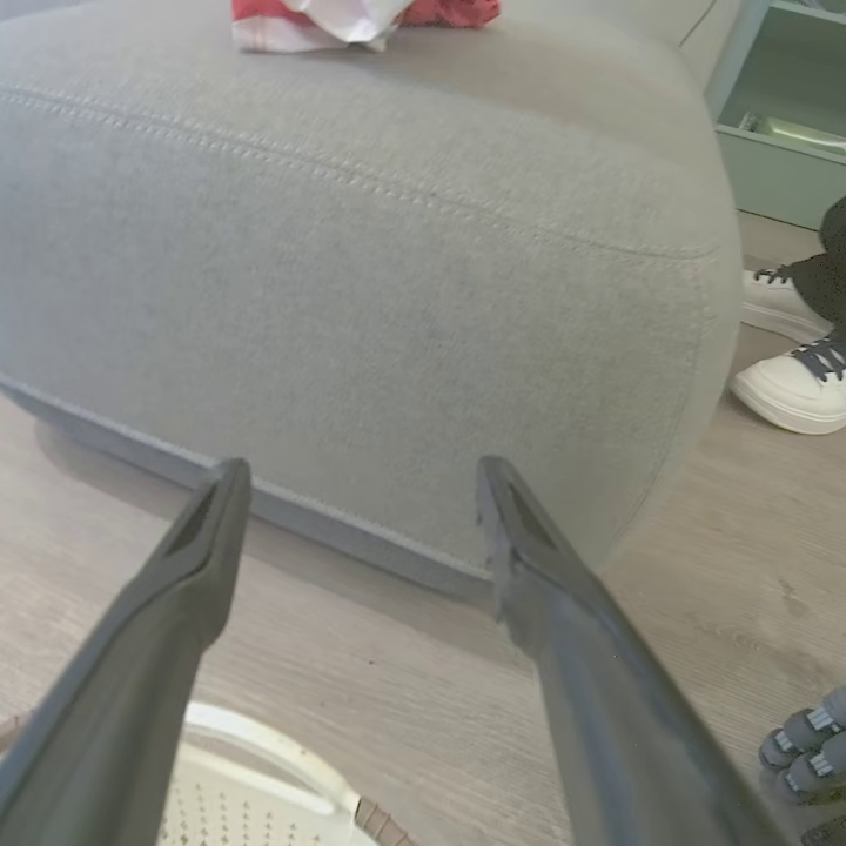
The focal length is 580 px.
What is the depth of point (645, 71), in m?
0.44
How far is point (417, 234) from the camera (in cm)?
27.4
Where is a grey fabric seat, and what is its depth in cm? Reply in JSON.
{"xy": [354, 268], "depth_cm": 28.8}
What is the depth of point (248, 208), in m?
0.29
